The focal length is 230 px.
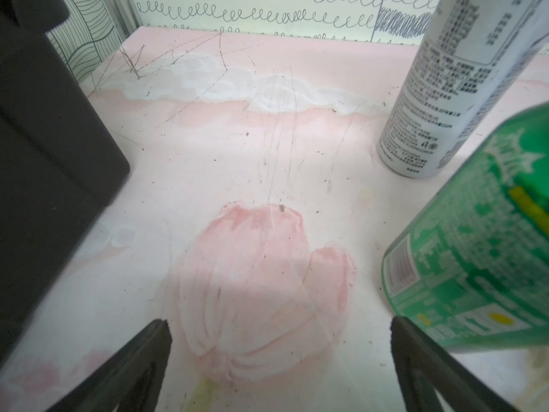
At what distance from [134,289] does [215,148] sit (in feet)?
0.404

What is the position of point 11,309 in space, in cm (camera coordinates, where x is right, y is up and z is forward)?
(-14.0, -5.2, 12.8)

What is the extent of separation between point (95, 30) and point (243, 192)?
1.203 ft

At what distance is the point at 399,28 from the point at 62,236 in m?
0.458

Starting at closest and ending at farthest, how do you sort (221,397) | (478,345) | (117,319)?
(478,345) → (221,397) → (117,319)

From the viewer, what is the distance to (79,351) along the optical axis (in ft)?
0.435

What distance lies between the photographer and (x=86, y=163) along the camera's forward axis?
15.4 centimetres

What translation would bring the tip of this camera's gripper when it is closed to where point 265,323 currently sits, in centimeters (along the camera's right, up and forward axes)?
(-0.8, -1.6, 4.1)

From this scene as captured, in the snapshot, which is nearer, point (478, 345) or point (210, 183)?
point (478, 345)

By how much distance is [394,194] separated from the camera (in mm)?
184

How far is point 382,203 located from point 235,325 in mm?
134

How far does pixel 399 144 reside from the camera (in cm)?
17.7

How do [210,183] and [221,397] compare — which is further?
[210,183]

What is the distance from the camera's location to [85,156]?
15.2 cm

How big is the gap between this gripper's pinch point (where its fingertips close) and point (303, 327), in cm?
4.6

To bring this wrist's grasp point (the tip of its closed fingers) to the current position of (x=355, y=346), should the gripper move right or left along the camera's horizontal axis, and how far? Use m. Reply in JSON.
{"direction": "right", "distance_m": 0.043}

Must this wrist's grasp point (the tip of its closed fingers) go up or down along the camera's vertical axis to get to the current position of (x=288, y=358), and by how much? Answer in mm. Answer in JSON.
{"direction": "down", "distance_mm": 30}

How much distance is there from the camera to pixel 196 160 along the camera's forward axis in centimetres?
20.7

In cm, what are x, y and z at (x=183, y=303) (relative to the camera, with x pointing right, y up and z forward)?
(-5.6, -5.6, 14.5)

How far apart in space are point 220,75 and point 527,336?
0.317 meters

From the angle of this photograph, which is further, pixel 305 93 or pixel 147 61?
pixel 147 61

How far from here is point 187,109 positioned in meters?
0.245

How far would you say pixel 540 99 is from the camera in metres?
0.248

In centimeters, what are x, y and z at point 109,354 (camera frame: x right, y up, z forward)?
(-9.1, -7.7, 13.1)

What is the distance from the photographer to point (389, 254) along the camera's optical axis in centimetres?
13.6

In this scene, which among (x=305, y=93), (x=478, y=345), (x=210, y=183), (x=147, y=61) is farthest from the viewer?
(x=147, y=61)

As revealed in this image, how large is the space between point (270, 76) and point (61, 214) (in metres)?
0.238
